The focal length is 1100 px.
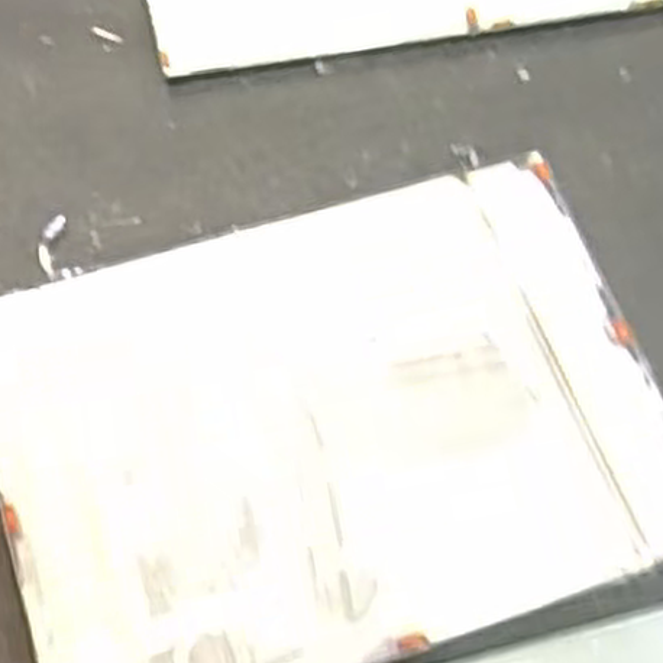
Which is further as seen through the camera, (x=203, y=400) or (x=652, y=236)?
(x=652, y=236)

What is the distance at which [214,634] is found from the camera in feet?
4.312

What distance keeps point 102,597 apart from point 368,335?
0.475m

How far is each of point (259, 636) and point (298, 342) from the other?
37.2 centimetres

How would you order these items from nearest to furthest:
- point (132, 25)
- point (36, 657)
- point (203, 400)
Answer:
point (36, 657) < point (203, 400) < point (132, 25)

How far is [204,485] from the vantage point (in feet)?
4.540

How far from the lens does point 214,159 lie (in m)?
1.520

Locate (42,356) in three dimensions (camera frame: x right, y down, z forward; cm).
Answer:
(-37.2, 3.4, 139.7)

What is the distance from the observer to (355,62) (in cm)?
158.4

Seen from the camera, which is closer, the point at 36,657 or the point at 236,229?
the point at 36,657

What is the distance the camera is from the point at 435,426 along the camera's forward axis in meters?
1.460

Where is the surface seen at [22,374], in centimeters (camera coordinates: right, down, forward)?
(-39.6, 5.6, 138.6)

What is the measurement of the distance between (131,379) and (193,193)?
27.8 centimetres

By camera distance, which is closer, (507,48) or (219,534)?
(219,534)

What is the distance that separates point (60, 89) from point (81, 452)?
527 millimetres

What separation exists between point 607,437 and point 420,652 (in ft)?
1.181

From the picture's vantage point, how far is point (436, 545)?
1400mm

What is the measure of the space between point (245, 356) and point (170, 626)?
0.346m

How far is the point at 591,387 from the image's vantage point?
1.483 metres

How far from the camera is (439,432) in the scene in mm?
1457

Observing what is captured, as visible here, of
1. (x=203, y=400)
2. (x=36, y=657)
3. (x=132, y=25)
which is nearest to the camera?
(x=36, y=657)

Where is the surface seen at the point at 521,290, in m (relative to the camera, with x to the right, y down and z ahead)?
(0.250, -0.057, 1.506)

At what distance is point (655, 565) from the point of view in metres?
1.404
